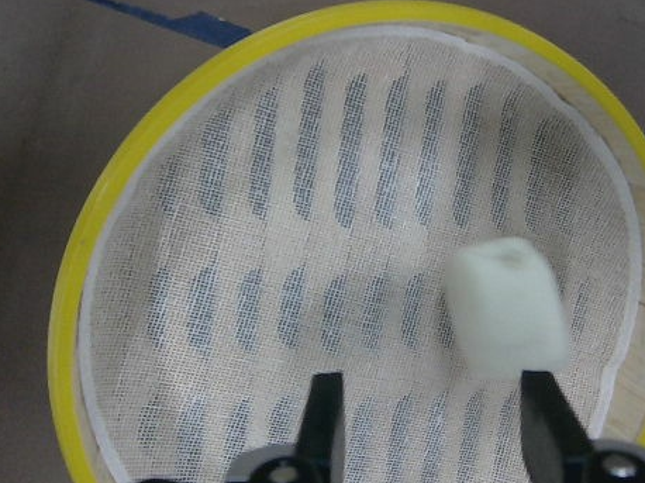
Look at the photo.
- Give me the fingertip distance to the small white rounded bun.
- 52 millimeters
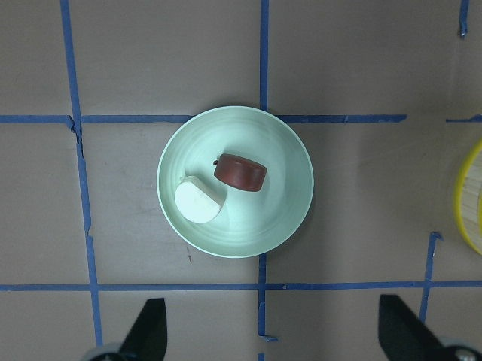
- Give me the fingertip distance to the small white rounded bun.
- 285 millimeters
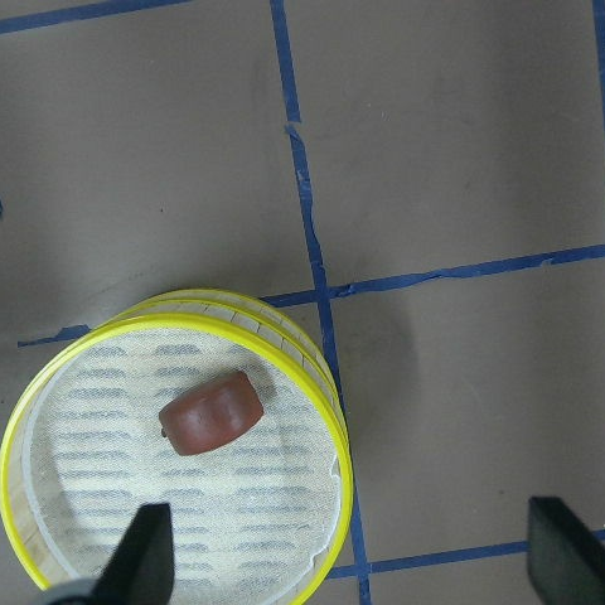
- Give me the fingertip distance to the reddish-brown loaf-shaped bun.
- 216 millimeters
